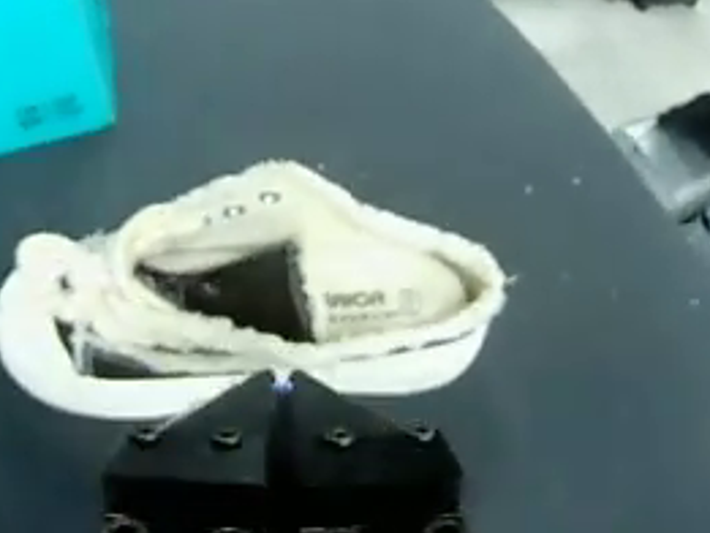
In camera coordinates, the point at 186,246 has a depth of 26.2 cm.
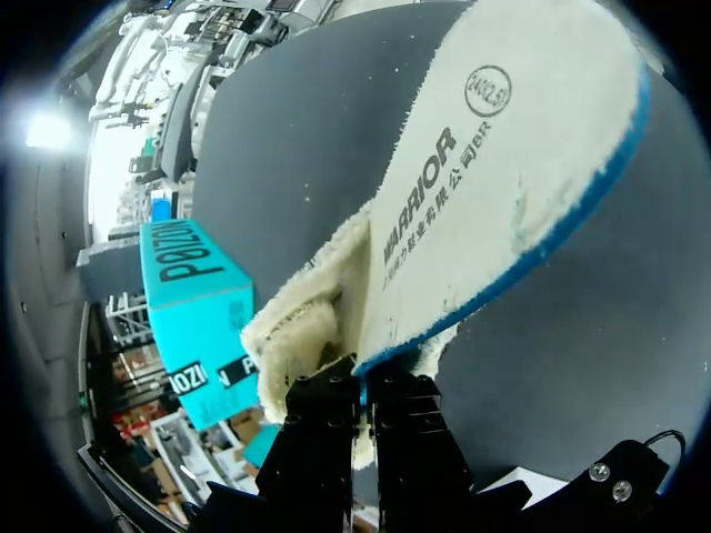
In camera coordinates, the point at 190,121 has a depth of 67.8 cm.
